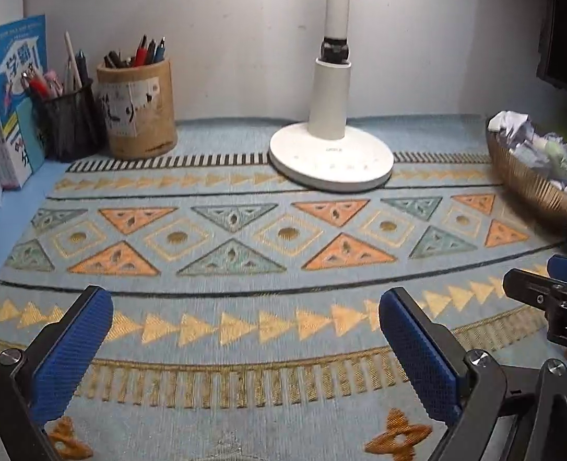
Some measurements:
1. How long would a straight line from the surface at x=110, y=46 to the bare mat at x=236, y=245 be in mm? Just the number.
337
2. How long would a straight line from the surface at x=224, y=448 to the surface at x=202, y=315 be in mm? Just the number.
98
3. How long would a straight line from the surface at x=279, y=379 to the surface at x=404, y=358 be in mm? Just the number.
111
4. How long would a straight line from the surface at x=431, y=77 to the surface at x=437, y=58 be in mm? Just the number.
34
